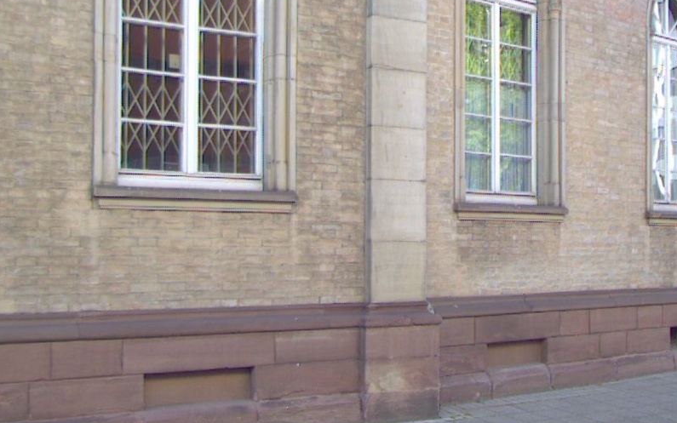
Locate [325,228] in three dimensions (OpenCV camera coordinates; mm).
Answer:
(-96, 137, 6826)

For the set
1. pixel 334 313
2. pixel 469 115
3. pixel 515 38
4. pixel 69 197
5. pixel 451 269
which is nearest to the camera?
pixel 69 197

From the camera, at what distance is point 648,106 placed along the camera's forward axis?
1024 cm

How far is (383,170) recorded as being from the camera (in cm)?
697

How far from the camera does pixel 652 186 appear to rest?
1024cm

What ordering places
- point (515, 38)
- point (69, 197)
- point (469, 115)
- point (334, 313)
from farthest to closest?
point (515, 38) → point (469, 115) → point (334, 313) → point (69, 197)

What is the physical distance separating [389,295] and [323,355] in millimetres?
770

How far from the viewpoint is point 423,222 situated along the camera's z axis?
7.67 m

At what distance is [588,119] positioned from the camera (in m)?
9.00

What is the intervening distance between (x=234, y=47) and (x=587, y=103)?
3826mm

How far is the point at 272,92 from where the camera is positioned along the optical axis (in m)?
6.68

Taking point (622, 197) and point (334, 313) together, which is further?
point (622, 197)

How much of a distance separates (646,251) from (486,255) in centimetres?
267

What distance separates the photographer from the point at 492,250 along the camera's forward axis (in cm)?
815

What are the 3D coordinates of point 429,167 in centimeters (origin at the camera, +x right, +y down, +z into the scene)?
(84, -39, 767)

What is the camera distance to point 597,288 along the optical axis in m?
9.08

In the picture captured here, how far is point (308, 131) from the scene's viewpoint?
267 inches

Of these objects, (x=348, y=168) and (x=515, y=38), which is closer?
(x=348, y=168)

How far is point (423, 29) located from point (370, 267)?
2.24 meters

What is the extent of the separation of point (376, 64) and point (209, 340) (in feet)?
8.34

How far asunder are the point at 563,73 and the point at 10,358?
603 cm

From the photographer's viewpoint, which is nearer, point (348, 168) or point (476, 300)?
point (348, 168)

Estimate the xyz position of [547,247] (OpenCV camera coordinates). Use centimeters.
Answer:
(218, 36, 861)
